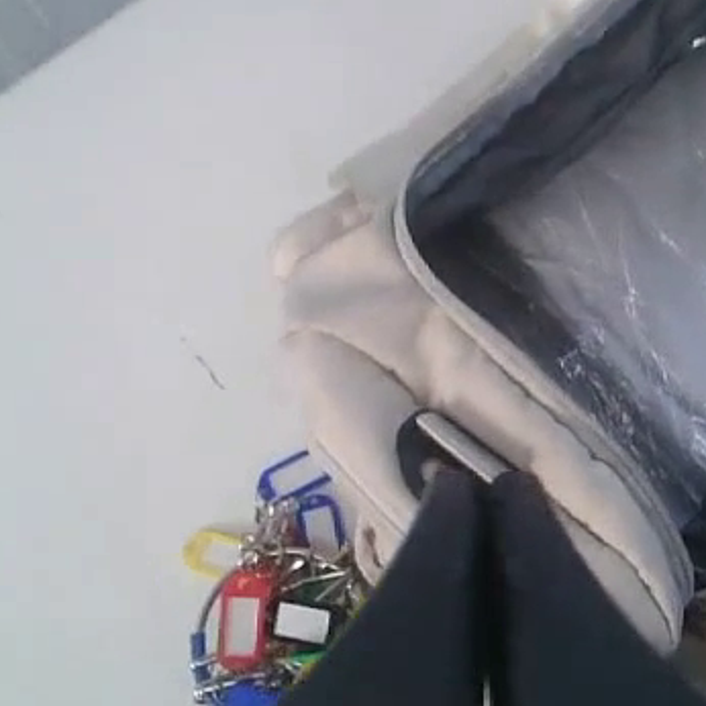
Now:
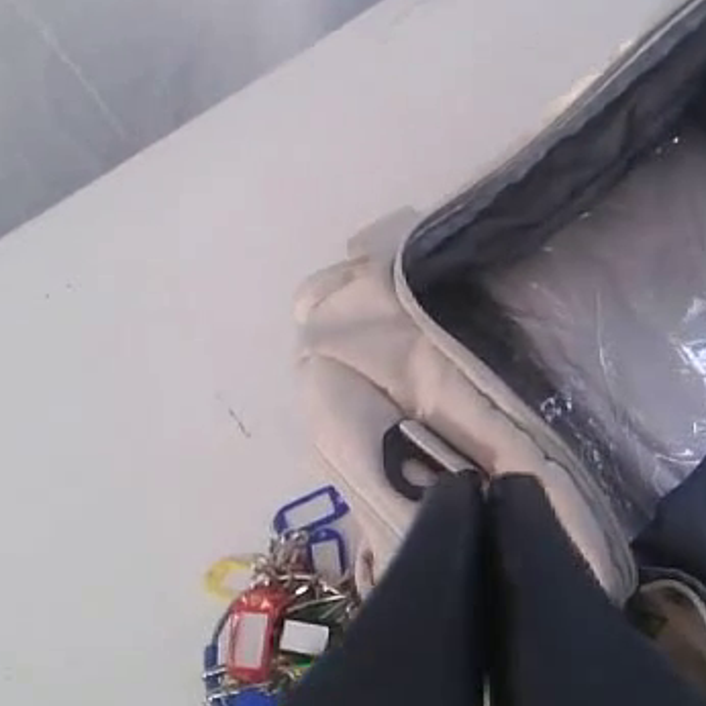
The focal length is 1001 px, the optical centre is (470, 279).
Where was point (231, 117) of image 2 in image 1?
[172, 5]
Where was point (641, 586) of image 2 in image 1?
[698, 592]
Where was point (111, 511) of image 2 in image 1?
[70, 475]
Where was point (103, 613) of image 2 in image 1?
[70, 592]
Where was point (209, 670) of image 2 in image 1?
[197, 660]
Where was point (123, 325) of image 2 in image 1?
[65, 258]
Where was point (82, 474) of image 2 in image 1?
[33, 433]
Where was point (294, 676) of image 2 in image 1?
[292, 668]
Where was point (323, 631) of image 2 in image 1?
[322, 616]
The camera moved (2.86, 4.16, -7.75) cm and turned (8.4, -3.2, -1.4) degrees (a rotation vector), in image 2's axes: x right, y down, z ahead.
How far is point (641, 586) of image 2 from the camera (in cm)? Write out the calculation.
Match in image 1: (698, 592)
Lens distortion: small
Without the rotation = (698, 592) rotated by (-8.4, 3.2, 1.4) degrees = (763, 775)
Disparity in y = 775 - 586 = 189 px
Pixels from centre = 775 - 279 = 496 px
Depth = (focal length * move down - pixels from centre * move ahead) / disparity = (1001 * 4.16 - 496 * (-7.75)) / 189 = (4164.16 - (-3844)) / 189 = 8008.16 / 189 = 42.4 cm
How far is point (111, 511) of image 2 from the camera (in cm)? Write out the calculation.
Match in image 1: (70, 475)
Lens distortion: small
Without the rotation = (70, 475) rotated by (-8.4, 3.2, 1.4) degrees = (113, 618)
Disparity in y = 618 - 511 = 107 px
Pixels from centre = 618 - 279 = 339 px
Depth = (focal length * move down - pixels from centre * move ahead) / disparity = (1001 * 4.16 - 339 * (-7.75)) / 107 = (4164.16 - (-2627.25)) / 107 = 6791.41 / 107 = 63.5 cm
